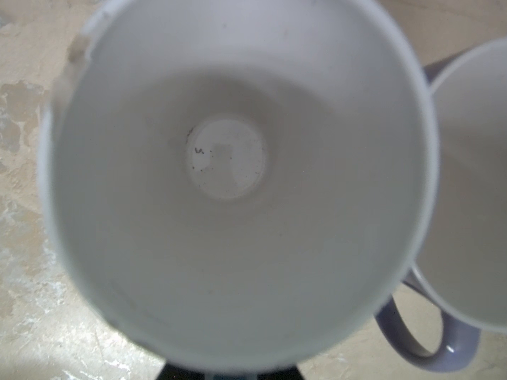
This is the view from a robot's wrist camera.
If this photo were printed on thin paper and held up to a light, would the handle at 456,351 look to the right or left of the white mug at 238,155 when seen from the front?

right

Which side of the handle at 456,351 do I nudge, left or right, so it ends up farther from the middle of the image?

left

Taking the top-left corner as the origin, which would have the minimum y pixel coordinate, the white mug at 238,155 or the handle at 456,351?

the white mug

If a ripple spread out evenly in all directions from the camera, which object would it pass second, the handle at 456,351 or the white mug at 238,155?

the white mug

